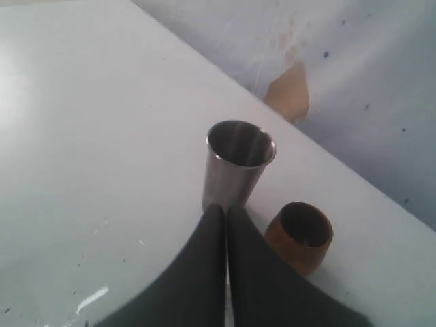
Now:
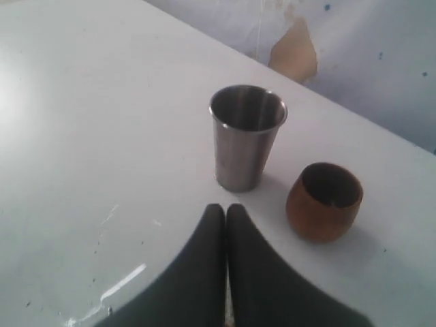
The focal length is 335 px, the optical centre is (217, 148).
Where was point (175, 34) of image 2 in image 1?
[180, 57]
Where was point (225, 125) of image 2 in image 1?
[218, 157]
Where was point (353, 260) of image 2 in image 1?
hidden
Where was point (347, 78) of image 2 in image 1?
[335, 123]
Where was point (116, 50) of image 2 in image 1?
[122, 66]
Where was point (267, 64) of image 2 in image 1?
[263, 99]
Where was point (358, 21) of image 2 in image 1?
[350, 74]
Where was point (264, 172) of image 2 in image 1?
[247, 204]
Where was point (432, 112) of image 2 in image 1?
[408, 167]
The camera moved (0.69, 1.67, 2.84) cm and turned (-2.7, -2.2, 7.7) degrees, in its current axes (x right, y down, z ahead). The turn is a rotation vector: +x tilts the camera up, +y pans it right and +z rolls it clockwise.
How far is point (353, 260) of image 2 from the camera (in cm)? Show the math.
Match in image 1: hidden, so can't triangulate
Depth by eye: about 37.8 cm
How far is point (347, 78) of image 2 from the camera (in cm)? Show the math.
Match in image 1: (335, 123)
Lens distortion: small
Without the rotation = (335, 123) rotated by (2.7, 2.2, -7.7) degrees = (345, 90)
Parallax in y = 90 - 78 = 12 px
Pixels from centre = 90 - 148 = -58 px
Depth = (focal length * move down - pixels from centre * move ahead) / parallax = (335 * 1.67 - (-58) * 2.84) / 12 = (559.45 - (-164.72)) / 12 = 724.17 / 12 = 60.3 cm
